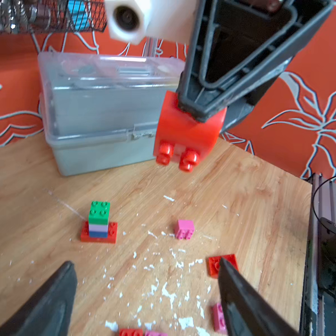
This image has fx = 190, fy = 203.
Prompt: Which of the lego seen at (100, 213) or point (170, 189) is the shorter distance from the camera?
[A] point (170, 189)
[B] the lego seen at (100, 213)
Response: [B]

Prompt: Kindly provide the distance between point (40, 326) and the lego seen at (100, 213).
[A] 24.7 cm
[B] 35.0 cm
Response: [A]

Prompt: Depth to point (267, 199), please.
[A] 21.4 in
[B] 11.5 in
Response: [A]

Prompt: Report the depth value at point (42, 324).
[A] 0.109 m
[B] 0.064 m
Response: [B]

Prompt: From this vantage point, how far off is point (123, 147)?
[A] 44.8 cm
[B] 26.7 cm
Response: [A]

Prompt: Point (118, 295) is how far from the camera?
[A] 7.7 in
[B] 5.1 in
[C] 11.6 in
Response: [C]

